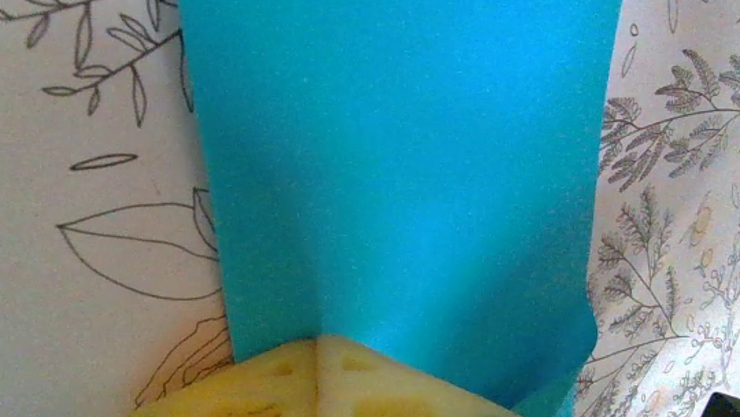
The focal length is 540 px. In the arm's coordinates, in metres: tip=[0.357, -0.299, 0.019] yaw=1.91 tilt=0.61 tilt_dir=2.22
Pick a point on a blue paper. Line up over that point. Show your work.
Blue paper: at (399, 80)
Going straight down, the gripper lands at: (314, 361)
Offset right in the image ≈ 0.014 m
Offset up in the image ≈ 0.048 m
Image right, in the arm's axes = (cos(yaw), sin(yaw)) = (cos(1.91), sin(1.91)) = (-0.333, 0.943)
Image up, in the arm's axes = (-sin(yaw), cos(yaw)) = (-0.943, -0.333)
Move = offset right × image right + offset up × image up = 0.014 × (-0.333, 0.943) + 0.048 × (-0.943, -0.333) = (-0.050, -0.003) m
Goal = tip + move = (0.357, -0.299) + (-0.050, -0.003) = (0.307, -0.302) m
Length of the move = √((-0.050)² + (-0.003)²) = 0.050 m
Lined up to begin with (within 0.02 m)? 0.050 ≥ 0.02, so no
